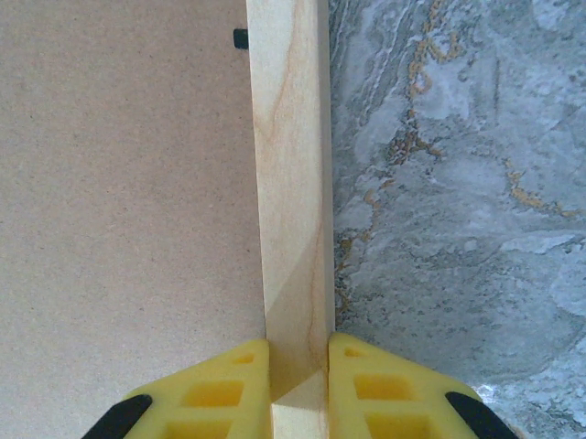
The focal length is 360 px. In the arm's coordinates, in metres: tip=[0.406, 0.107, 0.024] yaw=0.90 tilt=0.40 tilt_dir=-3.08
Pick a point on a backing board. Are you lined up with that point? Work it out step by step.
Backing board: pixel (119, 183)
Where the gripper would land: (298, 355)
Gap right in the picture ≈ -0.057 m
Gap up in the picture ≈ 0.045 m
Picture right, in the arm's axes = (cos(yaw), sin(yaw)) = (cos(0.90), sin(0.90)) = (0.622, 0.783)
Picture up, in the arm's axes = (-sin(yaw), cos(yaw)) = (-0.783, 0.622)
Move = gap right · picture right + gap up · picture up = -0.057 · (0.622, 0.783) + 0.045 · (-0.783, 0.622) = (-0.071, -0.017) m
Goal = tip + move = (0.406, 0.107) + (-0.071, -0.017) = (0.335, 0.090) m
Distance to move = √((-0.071)² + (-0.017)²) = 0.073 m
Lined up (within 0.02 m)? 0.073 ≥ 0.02, so no
